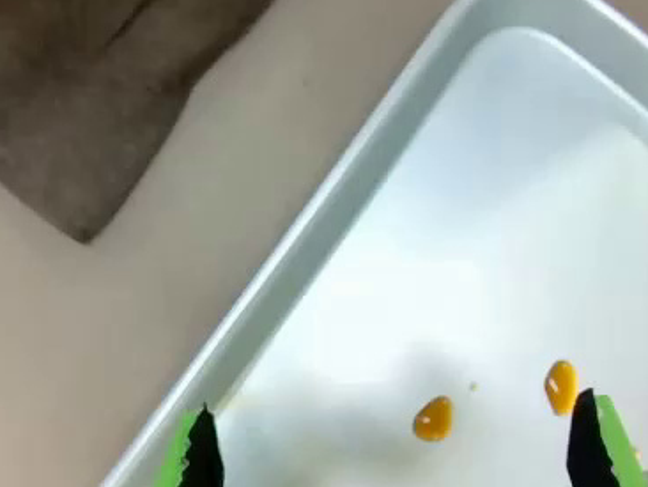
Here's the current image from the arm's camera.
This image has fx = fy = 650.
Operator: How distant is the steel tray seen at 293,264 from the spot at 441,119, in millimeters? No need to be exact. Tell me briefly.
Robot: Straight line: 89 mm.
Operator: Would you say the spot at 55,266 lies more than 100 mm from where the camera is?
Robot: Yes.
Operator: What's the distance to the steel tray seen at 293,264 from the camera position, in millimeters? No need to be exact. Answer in a sentence.
Robot: The camera is 230 mm from the steel tray seen at 293,264.
